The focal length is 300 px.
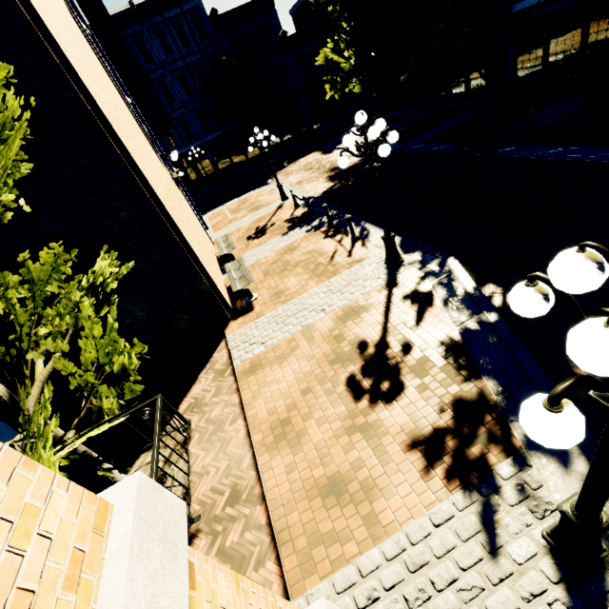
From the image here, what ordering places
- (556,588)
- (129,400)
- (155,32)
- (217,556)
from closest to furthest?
(556,588) → (217,556) → (129,400) → (155,32)

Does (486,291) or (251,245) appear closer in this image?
(486,291)

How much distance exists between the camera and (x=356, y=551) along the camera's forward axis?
3.76 metres

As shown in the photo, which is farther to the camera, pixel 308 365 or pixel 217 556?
pixel 308 365

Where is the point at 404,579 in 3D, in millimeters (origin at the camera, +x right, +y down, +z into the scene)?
(1119, 3071, 3395)

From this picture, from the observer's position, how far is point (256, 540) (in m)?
4.37

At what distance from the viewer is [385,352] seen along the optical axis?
19.7 feet

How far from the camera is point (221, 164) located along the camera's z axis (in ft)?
99.8

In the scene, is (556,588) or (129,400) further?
(129,400)

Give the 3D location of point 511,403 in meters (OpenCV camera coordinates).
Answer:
(2.99, 1.44, 4.40)

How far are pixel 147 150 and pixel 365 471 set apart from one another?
11.1m

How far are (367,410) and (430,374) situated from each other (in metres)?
1.26

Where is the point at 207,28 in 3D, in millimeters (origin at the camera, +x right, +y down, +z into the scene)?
(-8108, -23206, 25562)

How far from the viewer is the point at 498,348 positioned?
5152 millimetres

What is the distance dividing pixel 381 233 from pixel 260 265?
446cm

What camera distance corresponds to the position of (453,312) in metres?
6.13

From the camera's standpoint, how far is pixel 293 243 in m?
11.8

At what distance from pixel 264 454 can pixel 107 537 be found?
4.38m

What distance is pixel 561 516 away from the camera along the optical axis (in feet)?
9.34

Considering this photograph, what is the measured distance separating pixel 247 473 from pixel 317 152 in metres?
24.2

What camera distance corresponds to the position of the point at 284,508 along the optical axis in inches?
176

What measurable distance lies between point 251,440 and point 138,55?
106 ft

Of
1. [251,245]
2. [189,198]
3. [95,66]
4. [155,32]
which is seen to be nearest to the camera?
[95,66]
